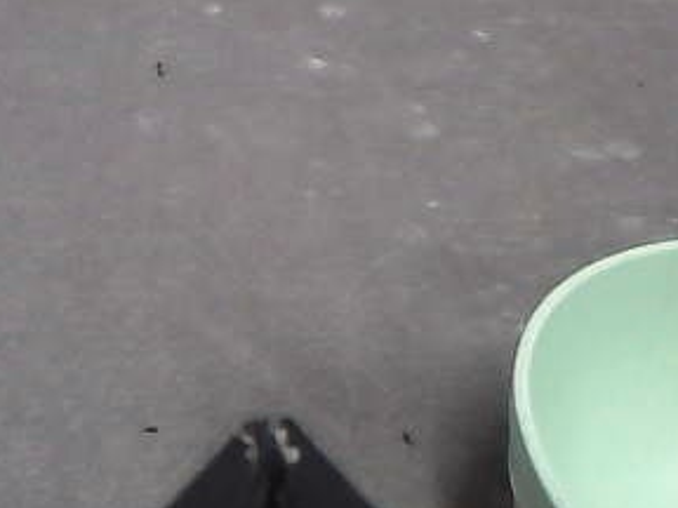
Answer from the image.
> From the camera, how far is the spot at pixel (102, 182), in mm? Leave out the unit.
415
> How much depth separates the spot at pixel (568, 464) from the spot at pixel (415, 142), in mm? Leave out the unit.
216
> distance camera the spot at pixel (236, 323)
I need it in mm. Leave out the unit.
349
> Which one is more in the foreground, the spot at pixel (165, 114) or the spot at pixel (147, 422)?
spot at pixel (147, 422)
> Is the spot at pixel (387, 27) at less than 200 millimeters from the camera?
no
